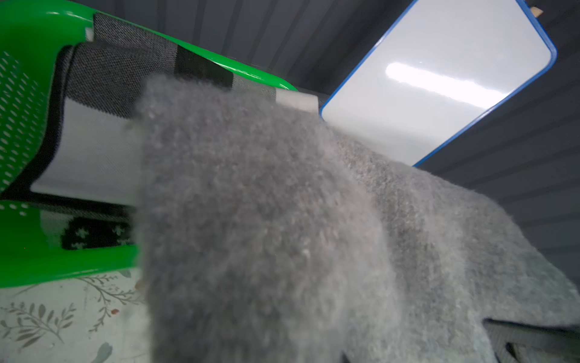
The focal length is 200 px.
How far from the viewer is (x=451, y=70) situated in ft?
1.062

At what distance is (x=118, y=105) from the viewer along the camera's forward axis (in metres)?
0.206

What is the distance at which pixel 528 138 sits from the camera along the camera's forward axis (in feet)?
1.434

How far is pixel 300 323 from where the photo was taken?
56 mm

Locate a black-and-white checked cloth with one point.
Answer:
[125, 63]

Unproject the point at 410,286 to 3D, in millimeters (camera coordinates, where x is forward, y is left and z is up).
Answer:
(121, -72, -59)

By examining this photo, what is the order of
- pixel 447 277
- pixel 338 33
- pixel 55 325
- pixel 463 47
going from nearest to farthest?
1. pixel 447 277
2. pixel 55 325
3. pixel 463 47
4. pixel 338 33

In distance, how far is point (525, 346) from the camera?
12.4 cm

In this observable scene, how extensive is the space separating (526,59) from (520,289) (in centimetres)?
33.9

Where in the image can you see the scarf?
(281, 219)

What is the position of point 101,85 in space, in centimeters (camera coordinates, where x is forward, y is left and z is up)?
(19.8, 18.3, 8.6)

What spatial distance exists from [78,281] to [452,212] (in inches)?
14.66

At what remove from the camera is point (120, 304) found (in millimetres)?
228

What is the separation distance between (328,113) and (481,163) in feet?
1.388

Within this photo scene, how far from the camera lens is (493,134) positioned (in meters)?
0.483

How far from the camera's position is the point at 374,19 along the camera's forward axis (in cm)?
44.0

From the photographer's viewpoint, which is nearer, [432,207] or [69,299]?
[432,207]

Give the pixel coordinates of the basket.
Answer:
(32, 31)

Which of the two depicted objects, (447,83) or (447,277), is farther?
(447,83)

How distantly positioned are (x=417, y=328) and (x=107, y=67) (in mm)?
321
